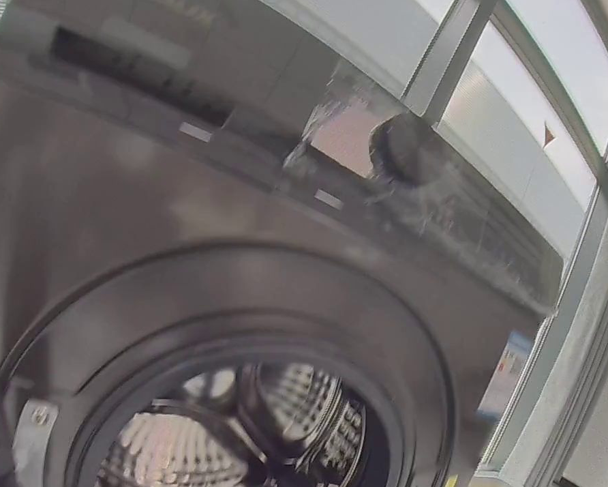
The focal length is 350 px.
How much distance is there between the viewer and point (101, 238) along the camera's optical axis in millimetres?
215

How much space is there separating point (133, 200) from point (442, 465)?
40.6 centimetres

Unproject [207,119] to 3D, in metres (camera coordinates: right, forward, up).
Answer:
(-0.061, 0.229, 0.078)

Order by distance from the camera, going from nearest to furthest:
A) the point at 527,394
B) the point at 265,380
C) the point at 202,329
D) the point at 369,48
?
1. the point at 202,329
2. the point at 265,380
3. the point at 369,48
4. the point at 527,394

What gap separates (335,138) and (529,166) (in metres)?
1.62

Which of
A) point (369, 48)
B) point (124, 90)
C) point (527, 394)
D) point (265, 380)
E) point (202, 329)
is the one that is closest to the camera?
point (124, 90)

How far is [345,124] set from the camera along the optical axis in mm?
258

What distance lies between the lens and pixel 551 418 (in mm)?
1382

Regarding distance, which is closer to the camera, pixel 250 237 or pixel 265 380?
pixel 250 237

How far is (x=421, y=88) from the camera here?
3.762 feet

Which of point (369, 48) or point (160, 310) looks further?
point (369, 48)

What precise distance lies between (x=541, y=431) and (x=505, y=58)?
1.85m

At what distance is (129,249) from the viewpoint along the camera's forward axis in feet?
0.73

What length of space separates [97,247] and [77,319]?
4.7 cm

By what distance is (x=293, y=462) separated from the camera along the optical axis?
58.6 centimetres

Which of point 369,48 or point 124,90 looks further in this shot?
point 369,48

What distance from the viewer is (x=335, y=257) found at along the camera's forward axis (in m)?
0.27

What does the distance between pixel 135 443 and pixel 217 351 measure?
38.2 cm

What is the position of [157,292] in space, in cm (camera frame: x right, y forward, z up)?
(-9.7, 23.2, -2.8)

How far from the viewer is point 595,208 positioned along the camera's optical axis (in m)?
1.73

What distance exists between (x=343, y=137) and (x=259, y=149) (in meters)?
0.06

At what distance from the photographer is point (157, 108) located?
219mm

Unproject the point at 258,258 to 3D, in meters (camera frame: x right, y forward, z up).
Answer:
(-0.032, 0.253, -0.010)
